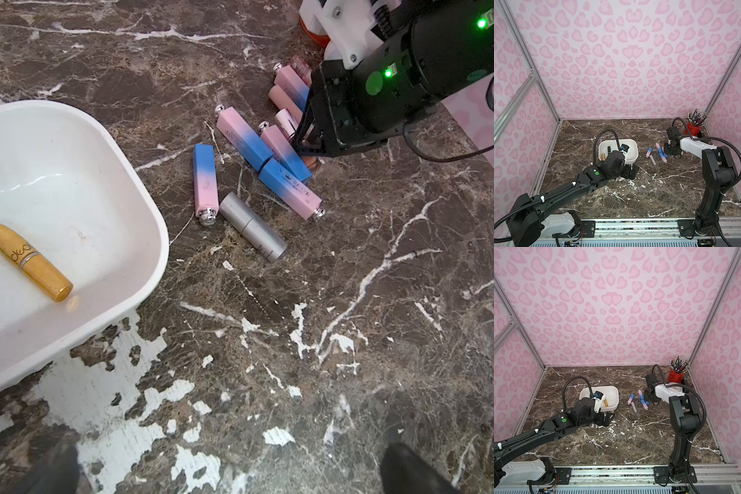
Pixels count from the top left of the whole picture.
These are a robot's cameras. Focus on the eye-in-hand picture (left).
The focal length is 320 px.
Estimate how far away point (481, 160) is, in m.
0.490
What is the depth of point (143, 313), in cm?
26.7
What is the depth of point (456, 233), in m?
0.414
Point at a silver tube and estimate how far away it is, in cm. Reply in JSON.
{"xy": [251, 225], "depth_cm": 30.6}
